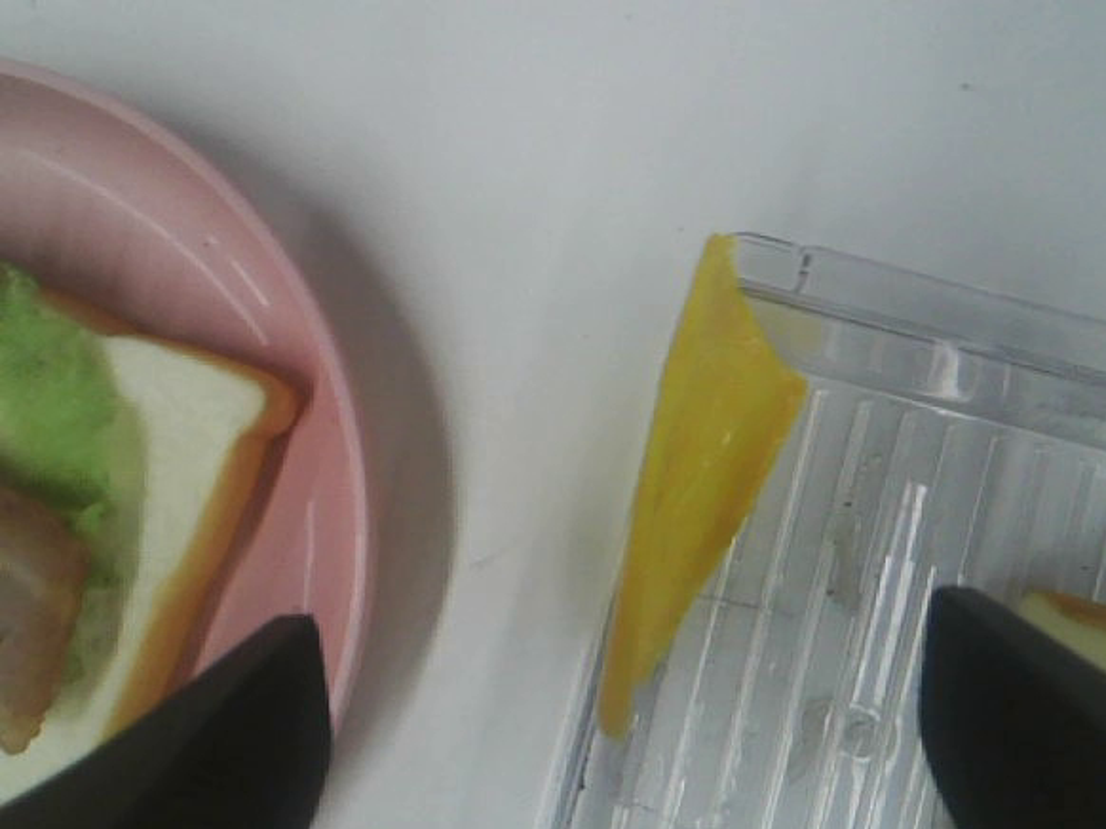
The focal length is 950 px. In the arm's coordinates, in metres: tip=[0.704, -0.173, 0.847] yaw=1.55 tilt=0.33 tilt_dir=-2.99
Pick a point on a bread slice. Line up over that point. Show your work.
Bread slice: at (209, 413)
Going straight down, the gripper lands at: (616, 607)
Offset right in the image ~ -0.089 m
Offset up in the image ~ 0.028 m
Image right, in the arm's axes = (cos(yaw), sin(yaw)) = (cos(1.55), sin(1.55)) = (0.021, 1.000)
Image up, in the arm's axes = (-sin(yaw), cos(yaw)) = (-1.000, 0.021)
Move = offset right * image right + offset up * image up = -0.089 * (0.021, 1.000) + 0.028 * (-1.000, 0.021) = (-0.030, -0.088) m
New position = tip + move = (0.704, -0.173) + (-0.030, -0.088) = (0.674, -0.261) m
Length of the move = sqrt((-0.030)**2 + (-0.088)**2) = 0.093 m
Lined up to begin with (within 0.02 m)? 0.093 >= 0.02, so no
